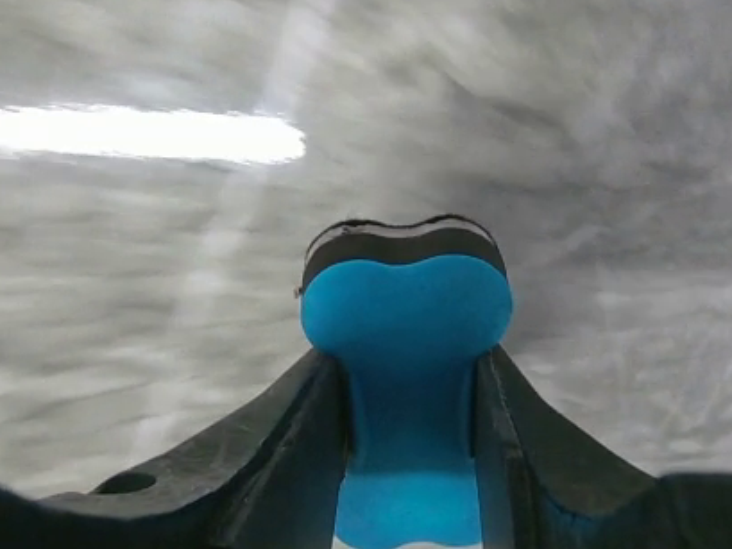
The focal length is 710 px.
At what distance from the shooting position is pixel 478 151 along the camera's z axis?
16.7 cm

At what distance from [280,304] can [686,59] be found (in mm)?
118

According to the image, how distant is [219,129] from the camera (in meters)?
0.170

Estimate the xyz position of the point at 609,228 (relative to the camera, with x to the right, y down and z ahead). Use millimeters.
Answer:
(62, -12, 173)

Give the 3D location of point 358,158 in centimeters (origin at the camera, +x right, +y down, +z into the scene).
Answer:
(-0.2, -2.8, 17.0)

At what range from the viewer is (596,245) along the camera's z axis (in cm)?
17.6

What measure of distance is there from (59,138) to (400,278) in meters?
0.101

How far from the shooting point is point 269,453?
0.290 feet

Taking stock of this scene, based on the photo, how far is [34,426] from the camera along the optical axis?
221 millimetres

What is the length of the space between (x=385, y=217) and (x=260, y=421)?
0.289 feet

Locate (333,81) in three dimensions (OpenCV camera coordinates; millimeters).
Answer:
(-7, -44, 162)

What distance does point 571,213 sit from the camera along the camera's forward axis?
0.172m

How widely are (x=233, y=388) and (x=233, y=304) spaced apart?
0.094ft

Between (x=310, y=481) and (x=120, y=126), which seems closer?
(x=310, y=481)

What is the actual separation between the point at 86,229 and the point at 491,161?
104 millimetres

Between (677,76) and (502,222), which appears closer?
(677,76)

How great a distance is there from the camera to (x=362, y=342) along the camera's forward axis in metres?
0.124

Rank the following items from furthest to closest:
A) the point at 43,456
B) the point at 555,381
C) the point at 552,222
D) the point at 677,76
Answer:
the point at 43,456
the point at 555,381
the point at 552,222
the point at 677,76

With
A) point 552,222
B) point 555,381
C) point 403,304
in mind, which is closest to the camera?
point 403,304

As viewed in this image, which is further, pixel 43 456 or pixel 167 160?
pixel 43 456

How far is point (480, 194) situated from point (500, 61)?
0.032 m

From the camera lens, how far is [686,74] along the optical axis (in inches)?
6.02

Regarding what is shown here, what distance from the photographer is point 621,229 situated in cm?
17.3
